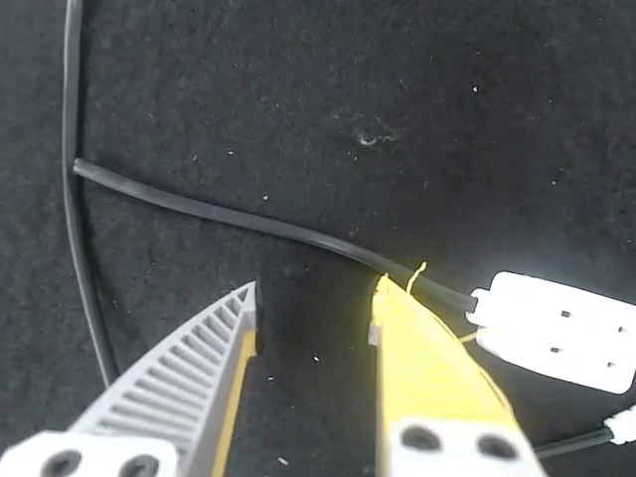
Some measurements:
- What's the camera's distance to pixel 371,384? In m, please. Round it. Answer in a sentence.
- By my estimate, pixel 371,384 is 0.15 m from the camera.
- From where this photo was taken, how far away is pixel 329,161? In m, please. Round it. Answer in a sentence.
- In camera coordinates, pixel 329,161 has a depth of 0.15 m.
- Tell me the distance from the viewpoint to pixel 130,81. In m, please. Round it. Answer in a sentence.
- The depth of pixel 130,81 is 0.14 m.
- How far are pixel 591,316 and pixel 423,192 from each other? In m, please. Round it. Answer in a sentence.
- Measured in 3D, the distance from pixel 591,316 to pixel 423,192 is 0.06 m.
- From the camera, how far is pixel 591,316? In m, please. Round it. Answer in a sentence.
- The estimated depth of pixel 591,316 from the camera is 0.14 m.
